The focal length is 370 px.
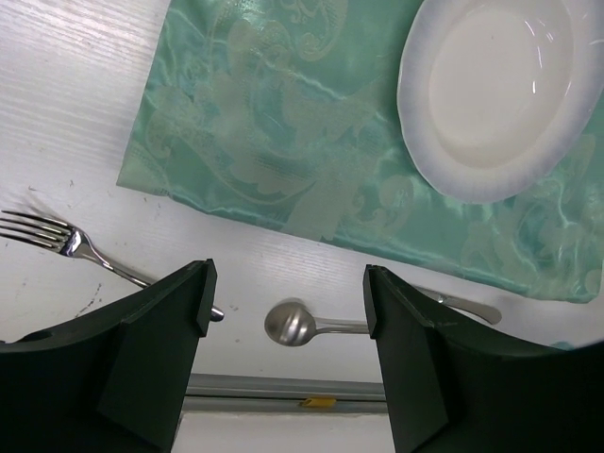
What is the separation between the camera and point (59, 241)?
282mm

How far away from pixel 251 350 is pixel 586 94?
39.9 cm

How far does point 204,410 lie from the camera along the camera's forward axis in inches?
15.35

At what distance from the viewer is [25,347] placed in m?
0.063

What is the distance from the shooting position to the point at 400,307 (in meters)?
0.103

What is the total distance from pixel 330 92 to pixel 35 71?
0.203 meters

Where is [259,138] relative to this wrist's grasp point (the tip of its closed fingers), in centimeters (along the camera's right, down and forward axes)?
(-2.8, -8.9, 14.1)

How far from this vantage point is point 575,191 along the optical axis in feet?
1.321

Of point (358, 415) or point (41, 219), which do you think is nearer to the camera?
point (41, 219)

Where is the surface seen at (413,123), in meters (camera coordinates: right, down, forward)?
(0.089, -0.085, 0.293)

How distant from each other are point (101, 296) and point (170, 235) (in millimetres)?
80

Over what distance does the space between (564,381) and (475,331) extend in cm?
3.9

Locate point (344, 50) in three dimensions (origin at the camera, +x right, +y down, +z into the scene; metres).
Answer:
(0.033, -0.138, 0.283)

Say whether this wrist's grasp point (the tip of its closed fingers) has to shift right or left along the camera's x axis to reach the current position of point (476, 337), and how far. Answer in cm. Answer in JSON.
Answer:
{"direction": "right", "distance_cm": 4.2}

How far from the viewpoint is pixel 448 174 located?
0.321m

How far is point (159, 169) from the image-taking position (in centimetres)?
27.0

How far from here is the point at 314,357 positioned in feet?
1.354

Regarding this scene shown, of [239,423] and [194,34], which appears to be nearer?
[194,34]

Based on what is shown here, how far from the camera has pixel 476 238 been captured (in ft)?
1.297

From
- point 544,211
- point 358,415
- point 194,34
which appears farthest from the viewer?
point 358,415

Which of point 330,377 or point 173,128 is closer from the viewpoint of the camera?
point 173,128

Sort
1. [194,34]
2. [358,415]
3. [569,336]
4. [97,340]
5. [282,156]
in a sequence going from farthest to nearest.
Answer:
[569,336]
[358,415]
[282,156]
[194,34]
[97,340]

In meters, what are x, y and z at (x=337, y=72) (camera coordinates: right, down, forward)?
(0.028, -0.123, 0.288)

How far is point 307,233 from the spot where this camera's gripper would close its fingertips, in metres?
0.183

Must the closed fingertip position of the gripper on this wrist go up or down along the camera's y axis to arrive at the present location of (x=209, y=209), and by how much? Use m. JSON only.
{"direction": "up", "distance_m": 0.033}

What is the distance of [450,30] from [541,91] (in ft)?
0.377

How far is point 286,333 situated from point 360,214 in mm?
141
